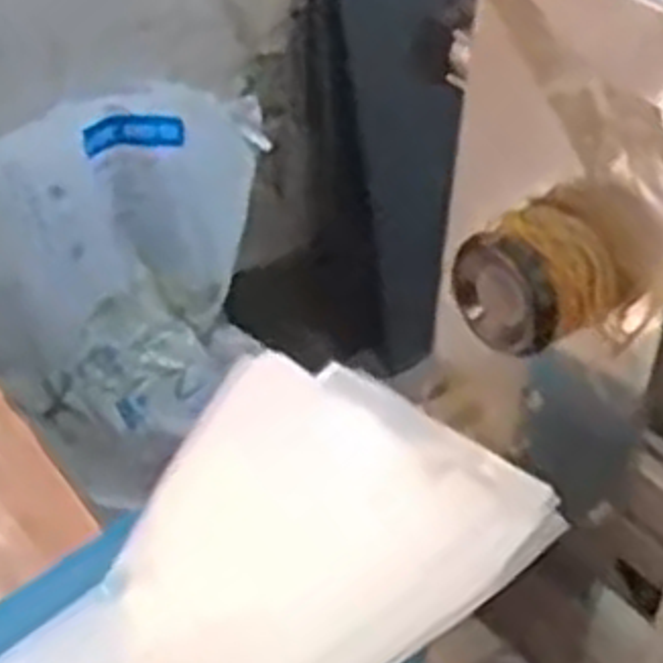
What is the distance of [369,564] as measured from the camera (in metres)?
0.503

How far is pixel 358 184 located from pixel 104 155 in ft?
1.714

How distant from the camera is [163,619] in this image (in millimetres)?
535

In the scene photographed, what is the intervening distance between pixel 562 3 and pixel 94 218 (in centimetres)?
84.7

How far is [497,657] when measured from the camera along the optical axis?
586mm

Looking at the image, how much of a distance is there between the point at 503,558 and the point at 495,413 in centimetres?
20.6

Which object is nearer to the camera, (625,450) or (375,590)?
(375,590)

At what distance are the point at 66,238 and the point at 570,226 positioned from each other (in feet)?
2.815

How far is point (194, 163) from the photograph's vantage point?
136.9 centimetres

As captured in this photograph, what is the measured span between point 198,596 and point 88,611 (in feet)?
0.169

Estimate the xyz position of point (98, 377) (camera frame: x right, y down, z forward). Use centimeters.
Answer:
(-23.6, 4.7, 134.2)

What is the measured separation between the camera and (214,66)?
148.3 cm

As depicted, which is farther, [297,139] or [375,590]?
[297,139]

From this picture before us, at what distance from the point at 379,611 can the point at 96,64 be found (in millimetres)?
1118

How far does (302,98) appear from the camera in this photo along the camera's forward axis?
1.626m

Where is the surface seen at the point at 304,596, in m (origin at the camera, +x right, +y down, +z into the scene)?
(-0.011, 0.099, 0.505)

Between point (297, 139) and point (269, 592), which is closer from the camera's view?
point (269, 592)

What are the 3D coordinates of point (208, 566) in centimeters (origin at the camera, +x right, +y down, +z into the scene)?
(-5.0, 9.5, 53.8)

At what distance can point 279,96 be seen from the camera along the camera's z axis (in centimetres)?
162.2

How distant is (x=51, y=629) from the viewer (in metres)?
0.547

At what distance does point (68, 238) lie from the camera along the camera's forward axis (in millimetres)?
1287

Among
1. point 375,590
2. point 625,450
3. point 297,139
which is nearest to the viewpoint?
point 375,590

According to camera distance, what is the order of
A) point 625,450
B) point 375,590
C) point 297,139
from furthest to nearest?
1. point 297,139
2. point 625,450
3. point 375,590
